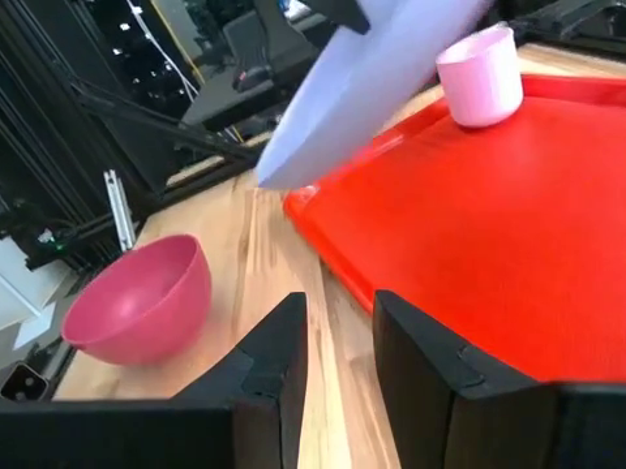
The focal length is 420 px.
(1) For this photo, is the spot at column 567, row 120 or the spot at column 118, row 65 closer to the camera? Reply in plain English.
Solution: In the depth comparison of the spot at column 567, row 120 and the spot at column 118, row 65, the closer one is the spot at column 567, row 120.
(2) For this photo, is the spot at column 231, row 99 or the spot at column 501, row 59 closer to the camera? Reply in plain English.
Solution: In the depth comparison of the spot at column 231, row 99 and the spot at column 501, row 59, the closer one is the spot at column 501, row 59.
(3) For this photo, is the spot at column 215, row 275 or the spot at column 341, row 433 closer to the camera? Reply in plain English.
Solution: In the depth comparison of the spot at column 215, row 275 and the spot at column 341, row 433, the closer one is the spot at column 341, row 433.
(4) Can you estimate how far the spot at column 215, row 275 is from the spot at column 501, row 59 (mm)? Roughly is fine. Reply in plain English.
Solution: The direct distance between the spot at column 501, row 59 and the spot at column 215, row 275 works out to 411 mm.
